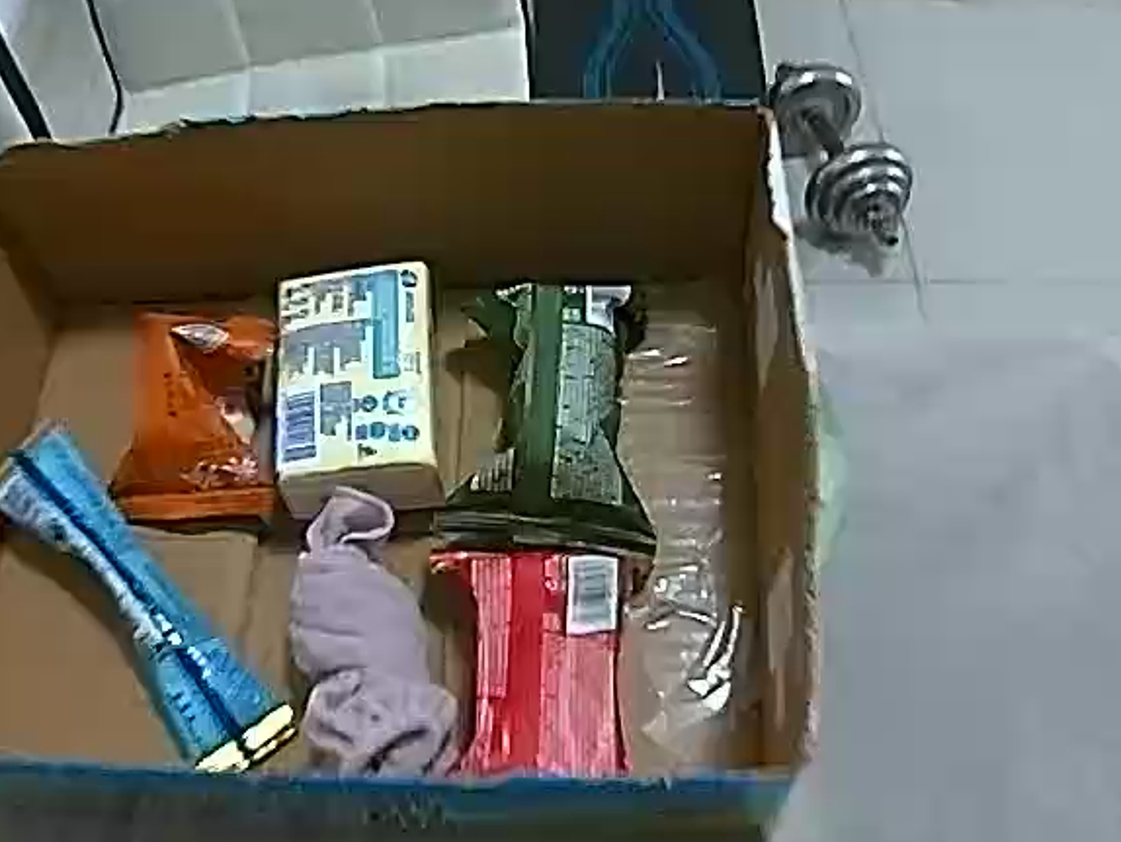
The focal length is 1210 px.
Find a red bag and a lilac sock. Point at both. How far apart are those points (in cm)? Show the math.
Red bag: at (549, 659), depth ≈ 40.9 cm
Lilac sock: at (368, 659), depth ≈ 40.8 cm
Gap in the image plane ≈ 6.2 cm
Depth gap = 40.9 − 40.8 = 0.1 cm
Straight-line distance = √(gap in the image plane² + depth gap²) = √(6.2² + 0.1²) = 6.2 cm
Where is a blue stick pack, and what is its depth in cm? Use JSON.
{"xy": [139, 610], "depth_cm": 43.3}
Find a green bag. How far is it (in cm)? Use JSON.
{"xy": [559, 415], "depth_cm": 42.7}
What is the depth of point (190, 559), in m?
0.47
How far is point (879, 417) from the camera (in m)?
0.48
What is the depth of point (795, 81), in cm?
138.7
